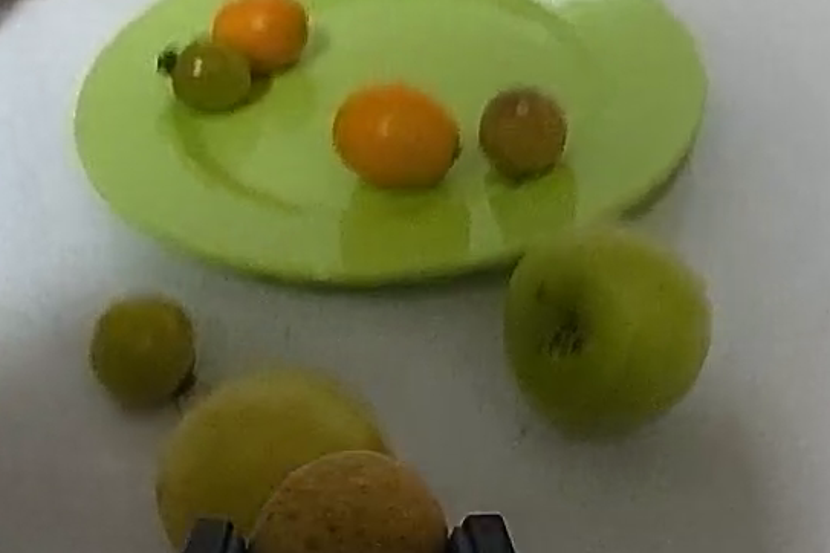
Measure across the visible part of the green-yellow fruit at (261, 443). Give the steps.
Real span ≈ 4.5 cm
Endpoints: (158, 509), (345, 390)
Span in pixels = √((345 - 158)² + (509 - 390)²) = 222 px
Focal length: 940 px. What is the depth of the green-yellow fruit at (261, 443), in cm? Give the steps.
Distance = focal length × real span / span in pixels = 940 × 4.5 / 222 = 19.1 cm
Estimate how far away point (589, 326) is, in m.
0.202
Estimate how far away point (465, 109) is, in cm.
31.7
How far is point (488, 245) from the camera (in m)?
0.251
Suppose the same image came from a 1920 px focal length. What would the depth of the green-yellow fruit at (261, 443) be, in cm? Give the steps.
Distance = focal length × real span / span in pixels = 1920 × 4.5 / 222 = 38.9 cm
